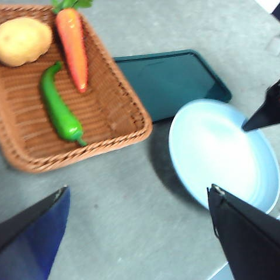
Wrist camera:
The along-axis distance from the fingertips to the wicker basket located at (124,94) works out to 12 inches.
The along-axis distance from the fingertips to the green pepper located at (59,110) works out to 10 inches.
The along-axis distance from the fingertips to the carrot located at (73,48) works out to 14 inches.
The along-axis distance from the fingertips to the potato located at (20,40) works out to 12 inches.
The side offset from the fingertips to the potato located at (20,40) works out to 7 inches to the left.
